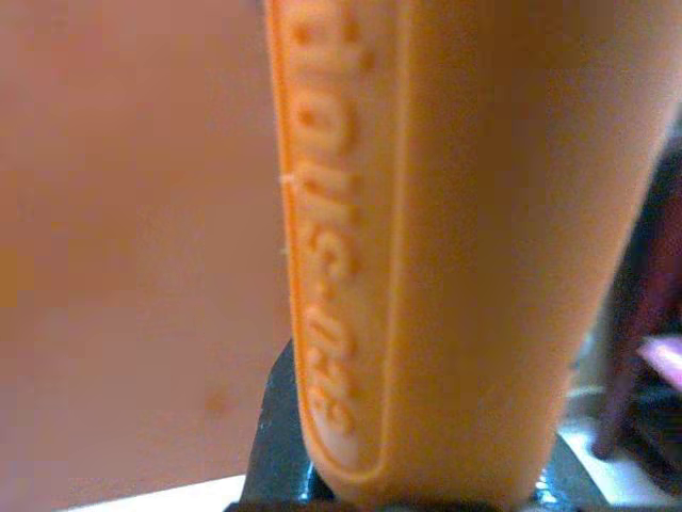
1. Determine whether the spot at pixel 565,289 is positioned at a distance of less than 6.9 cm from the camera. Reply YES or NO.
YES
2. Find the depth of the spot at pixel 586,17. A rough figure will do.
3 cm
3. Need depth of the spot at pixel 477,160 from the camera. A rough figure will do.
4 cm
4. Determine whether the spot at pixel 654,480 or the spot at pixel 403,208 is closer to the camera.
the spot at pixel 403,208
5. Quick one: depth of the spot at pixel 578,472? A rough figure will do.
6 cm
